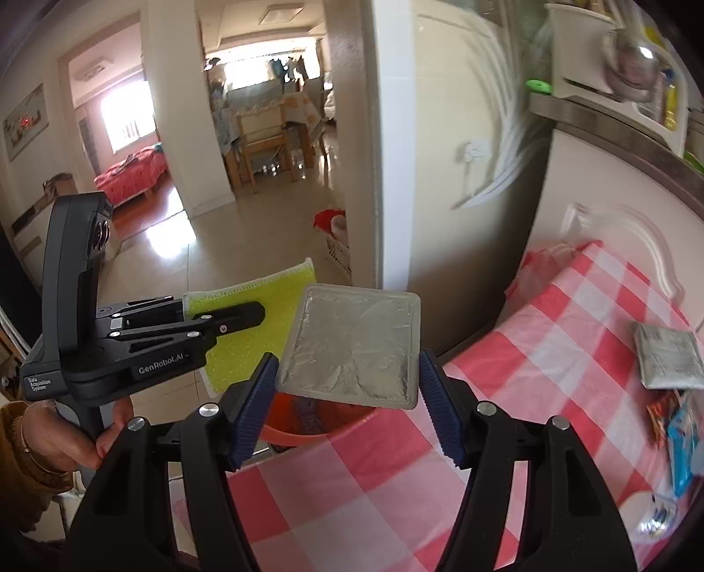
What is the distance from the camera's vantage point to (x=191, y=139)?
1548 mm

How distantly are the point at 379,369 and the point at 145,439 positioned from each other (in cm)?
9.7

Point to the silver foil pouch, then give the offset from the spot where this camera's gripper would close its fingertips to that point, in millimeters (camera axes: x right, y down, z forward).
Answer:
(352,346), offset (1, -9, -6)

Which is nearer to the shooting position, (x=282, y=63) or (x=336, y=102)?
(x=336, y=102)

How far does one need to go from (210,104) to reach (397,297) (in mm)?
2325

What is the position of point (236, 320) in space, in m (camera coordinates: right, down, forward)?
(-0.075, 0.022, 0.170)

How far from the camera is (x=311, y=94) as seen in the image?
206.2cm

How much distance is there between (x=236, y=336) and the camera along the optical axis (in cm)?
18.7

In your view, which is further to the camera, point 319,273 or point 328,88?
point 328,88

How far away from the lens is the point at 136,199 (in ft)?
9.372

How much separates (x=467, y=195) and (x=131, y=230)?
2.915 metres

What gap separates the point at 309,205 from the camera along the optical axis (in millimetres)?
1779

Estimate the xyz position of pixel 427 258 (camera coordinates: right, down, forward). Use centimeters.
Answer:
(14.8, -5.3, 48.5)

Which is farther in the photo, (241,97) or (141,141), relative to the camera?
(141,141)

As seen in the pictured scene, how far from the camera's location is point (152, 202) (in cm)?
254.4

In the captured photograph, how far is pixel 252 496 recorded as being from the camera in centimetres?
13.7

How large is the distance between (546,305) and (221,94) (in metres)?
2.433

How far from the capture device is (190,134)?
151.8 centimetres
